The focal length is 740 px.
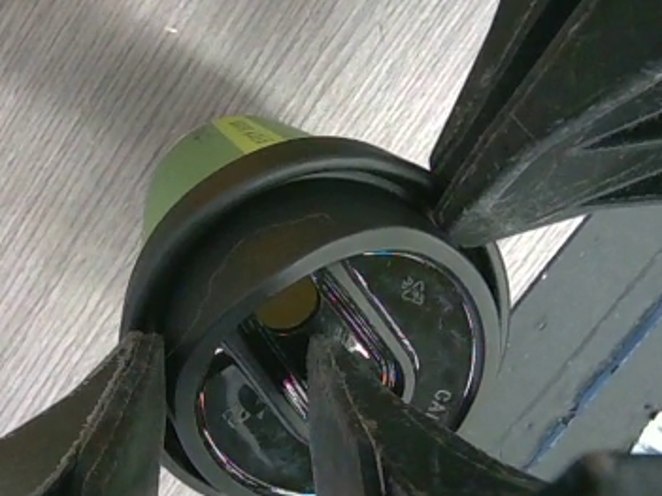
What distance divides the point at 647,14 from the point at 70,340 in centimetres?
22.1

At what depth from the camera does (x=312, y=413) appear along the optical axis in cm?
13.2

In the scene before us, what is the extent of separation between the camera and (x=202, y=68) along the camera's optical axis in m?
0.240

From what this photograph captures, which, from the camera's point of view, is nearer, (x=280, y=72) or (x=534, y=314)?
(x=280, y=72)

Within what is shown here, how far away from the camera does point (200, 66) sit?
240 mm

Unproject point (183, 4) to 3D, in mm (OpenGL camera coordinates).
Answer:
(-47, 77, -232)

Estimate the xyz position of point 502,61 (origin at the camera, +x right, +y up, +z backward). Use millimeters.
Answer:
(29, 32, -129)

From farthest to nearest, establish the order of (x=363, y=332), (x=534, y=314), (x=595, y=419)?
(x=595, y=419) → (x=534, y=314) → (x=363, y=332)

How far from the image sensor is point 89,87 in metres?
0.231

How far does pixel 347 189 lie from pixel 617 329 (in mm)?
225

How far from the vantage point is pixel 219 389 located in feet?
0.480

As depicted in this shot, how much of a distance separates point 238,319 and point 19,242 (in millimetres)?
140

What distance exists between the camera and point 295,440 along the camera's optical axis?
15.4 cm

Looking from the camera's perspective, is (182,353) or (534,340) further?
(534,340)

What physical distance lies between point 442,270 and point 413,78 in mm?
130

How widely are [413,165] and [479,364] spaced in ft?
0.146

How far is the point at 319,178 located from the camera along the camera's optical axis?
14.8cm

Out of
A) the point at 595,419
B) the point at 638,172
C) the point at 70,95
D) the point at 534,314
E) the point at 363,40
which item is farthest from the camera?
the point at 595,419

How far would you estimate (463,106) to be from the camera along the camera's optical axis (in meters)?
0.146

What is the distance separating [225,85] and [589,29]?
0.524 ft

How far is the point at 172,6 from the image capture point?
0.231m

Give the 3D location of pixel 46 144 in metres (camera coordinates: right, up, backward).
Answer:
(-0.093, 0.034, -0.233)

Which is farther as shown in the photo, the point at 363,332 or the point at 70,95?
the point at 70,95
